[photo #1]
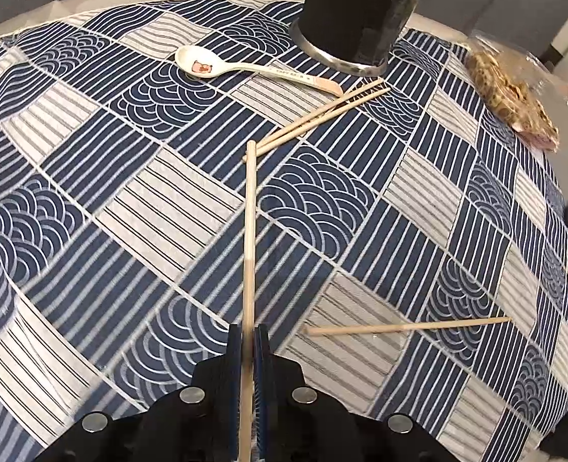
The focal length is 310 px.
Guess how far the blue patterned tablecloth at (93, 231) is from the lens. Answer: Approx. 17.5 centimetres.
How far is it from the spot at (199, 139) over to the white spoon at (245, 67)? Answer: Approx. 8.6 centimetres.
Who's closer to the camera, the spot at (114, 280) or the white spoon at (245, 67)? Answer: The spot at (114, 280).
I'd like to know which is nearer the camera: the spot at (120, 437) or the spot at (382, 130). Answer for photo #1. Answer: The spot at (120, 437).
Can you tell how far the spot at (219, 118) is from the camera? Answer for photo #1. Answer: Approx. 23.0 centimetres.
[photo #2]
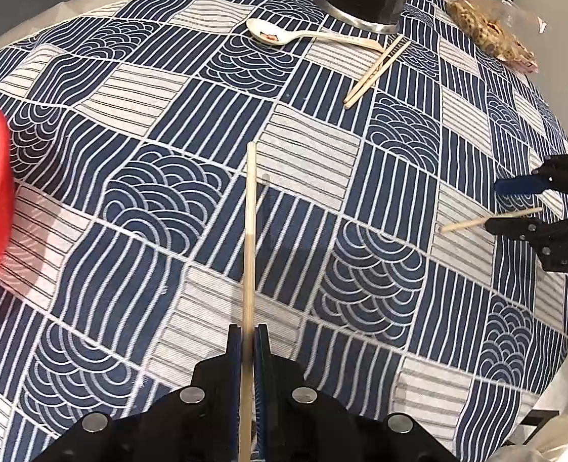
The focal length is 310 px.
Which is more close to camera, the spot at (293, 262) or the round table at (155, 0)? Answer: The spot at (293, 262).
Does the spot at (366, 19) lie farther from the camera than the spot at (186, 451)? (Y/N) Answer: Y.
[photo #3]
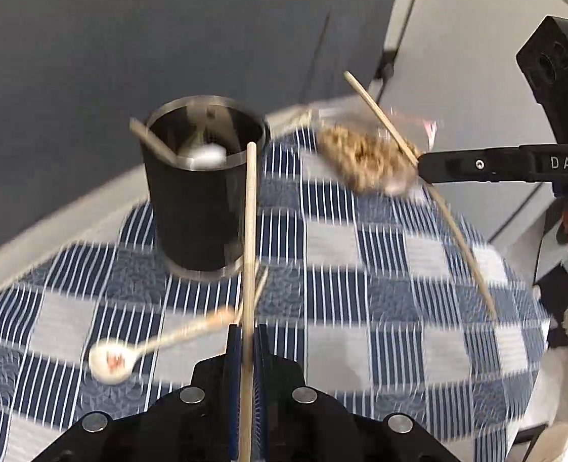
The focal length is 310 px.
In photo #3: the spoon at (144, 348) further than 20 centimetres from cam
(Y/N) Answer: Y.
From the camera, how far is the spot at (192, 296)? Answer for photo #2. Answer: Approx. 17.1 centimetres.
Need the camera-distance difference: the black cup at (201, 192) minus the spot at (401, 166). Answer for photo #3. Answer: Approx. -25.0 centimetres.
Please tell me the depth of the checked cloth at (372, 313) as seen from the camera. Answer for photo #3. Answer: Approx. 34.2 centimetres.
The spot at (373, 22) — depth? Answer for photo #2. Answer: Approx. 30.2 centimetres.
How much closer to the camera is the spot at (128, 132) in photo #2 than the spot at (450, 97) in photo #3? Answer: 41.8 centimetres.
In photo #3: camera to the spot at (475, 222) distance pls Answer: Approx. 71.8 centimetres.
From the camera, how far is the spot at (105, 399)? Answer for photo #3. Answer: Approx. 22.3 centimetres.
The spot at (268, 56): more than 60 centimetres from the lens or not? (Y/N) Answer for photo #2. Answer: N.
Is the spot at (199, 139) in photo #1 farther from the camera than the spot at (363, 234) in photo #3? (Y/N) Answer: N.
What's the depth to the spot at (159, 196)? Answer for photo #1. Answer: Approx. 19.5 centimetres.
